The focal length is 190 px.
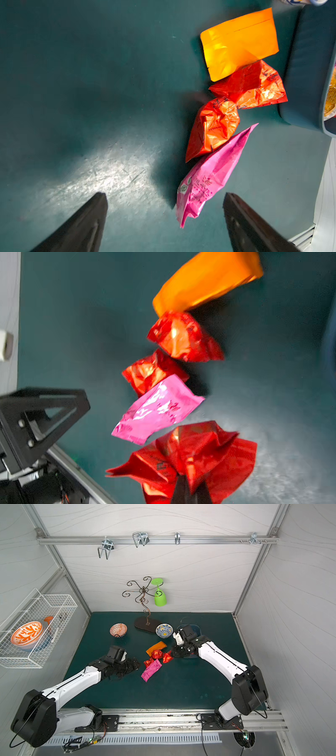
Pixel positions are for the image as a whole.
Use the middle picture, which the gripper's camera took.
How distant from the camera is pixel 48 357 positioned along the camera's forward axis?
0.467 m

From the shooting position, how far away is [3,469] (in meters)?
0.184

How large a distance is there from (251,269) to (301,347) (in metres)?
0.089

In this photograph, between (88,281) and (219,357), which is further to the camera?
(88,281)

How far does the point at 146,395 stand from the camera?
23.9cm

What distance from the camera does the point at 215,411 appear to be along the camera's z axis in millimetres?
237

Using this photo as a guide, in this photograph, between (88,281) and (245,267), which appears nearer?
(245,267)

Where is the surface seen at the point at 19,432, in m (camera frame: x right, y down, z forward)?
(-0.137, 0.047, 0.182)

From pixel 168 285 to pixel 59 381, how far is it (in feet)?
1.103

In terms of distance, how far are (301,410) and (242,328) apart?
10.3 centimetres

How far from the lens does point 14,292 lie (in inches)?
20.74

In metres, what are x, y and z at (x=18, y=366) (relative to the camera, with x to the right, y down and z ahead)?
(-0.426, -0.030, 0.568)

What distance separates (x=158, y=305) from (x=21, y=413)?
0.192 meters

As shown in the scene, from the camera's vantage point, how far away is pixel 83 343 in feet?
1.278

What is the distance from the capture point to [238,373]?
220 millimetres

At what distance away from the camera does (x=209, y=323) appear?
239mm

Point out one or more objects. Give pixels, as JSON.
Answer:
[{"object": "red tea bag", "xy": [200, 450]}]

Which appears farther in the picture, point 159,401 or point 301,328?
point 159,401
